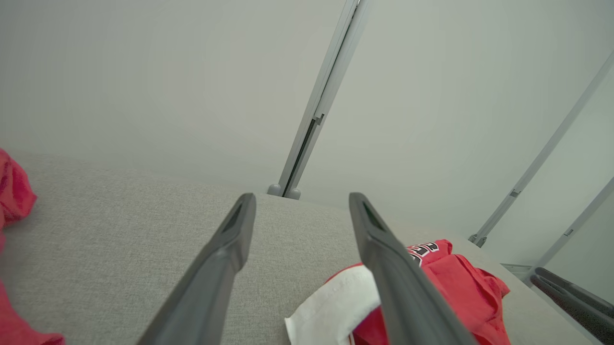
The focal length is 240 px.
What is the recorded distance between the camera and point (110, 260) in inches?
8.32

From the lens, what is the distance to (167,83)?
583 mm

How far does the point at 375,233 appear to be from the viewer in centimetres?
8.1

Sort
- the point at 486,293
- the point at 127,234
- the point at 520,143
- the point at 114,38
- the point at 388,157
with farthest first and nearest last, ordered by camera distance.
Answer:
the point at 520,143
the point at 388,157
the point at 114,38
the point at 486,293
the point at 127,234

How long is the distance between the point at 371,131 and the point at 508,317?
58.2 centimetres

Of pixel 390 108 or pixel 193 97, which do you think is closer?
pixel 193 97

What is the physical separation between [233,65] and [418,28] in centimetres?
52.6

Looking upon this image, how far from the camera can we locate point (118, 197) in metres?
0.291

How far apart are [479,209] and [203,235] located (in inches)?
48.99

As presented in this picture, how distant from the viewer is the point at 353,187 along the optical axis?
2.835 ft

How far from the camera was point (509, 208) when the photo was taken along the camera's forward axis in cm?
112.4

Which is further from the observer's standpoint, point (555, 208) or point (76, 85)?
point (555, 208)

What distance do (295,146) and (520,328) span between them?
25.40 inches

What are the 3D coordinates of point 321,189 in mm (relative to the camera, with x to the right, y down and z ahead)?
(49, 24, 851)

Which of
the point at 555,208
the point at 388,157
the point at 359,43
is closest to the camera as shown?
the point at 359,43

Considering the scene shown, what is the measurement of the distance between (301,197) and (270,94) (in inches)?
14.21

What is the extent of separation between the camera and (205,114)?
2.101 ft

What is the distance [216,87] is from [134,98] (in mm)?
205

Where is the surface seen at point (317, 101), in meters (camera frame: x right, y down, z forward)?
(0.030, -0.244, 0.701)

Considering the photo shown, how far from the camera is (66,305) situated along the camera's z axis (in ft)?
0.547

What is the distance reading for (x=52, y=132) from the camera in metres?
0.569

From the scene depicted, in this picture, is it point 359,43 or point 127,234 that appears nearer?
point 127,234

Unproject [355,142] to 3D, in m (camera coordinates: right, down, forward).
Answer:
(0.160, -0.137, 0.789)
